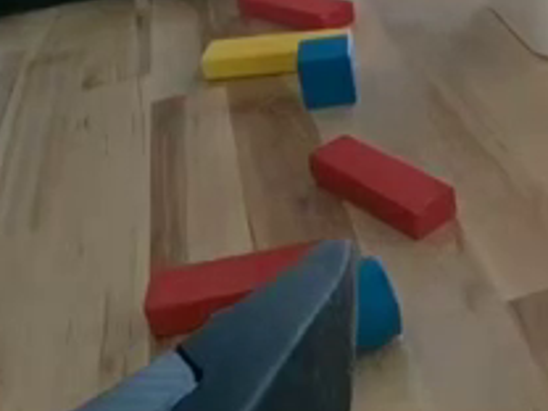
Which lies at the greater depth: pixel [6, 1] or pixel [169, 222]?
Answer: Pixel [6, 1]
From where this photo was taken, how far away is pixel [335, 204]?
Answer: Roughly 39.9 cm
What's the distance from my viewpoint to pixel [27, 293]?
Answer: Roughly 39.3 cm
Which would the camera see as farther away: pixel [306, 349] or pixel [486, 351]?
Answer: Pixel [486, 351]
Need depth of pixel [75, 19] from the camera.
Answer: Roughly 68.3 cm
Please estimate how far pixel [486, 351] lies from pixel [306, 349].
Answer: Roughly 23.6 cm
